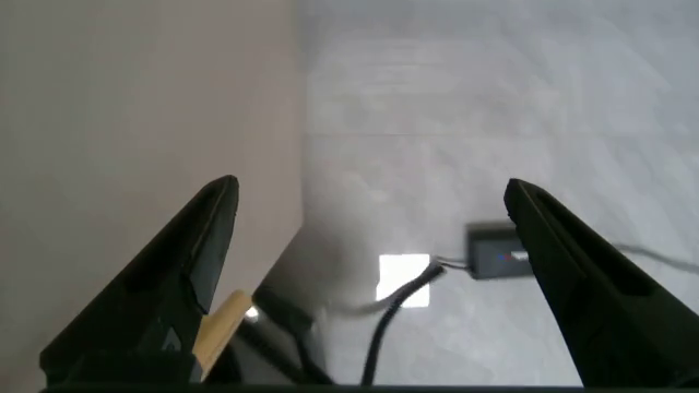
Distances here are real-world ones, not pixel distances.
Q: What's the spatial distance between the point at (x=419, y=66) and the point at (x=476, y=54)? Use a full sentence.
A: The vector from the point at (x=419, y=66) to the point at (x=476, y=54) has a length of 0.056 metres.
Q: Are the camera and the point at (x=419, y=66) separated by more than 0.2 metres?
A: Yes.
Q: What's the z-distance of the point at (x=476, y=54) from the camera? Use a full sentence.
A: The point at (x=476, y=54) appears at a camera distance of 0.348 metres.
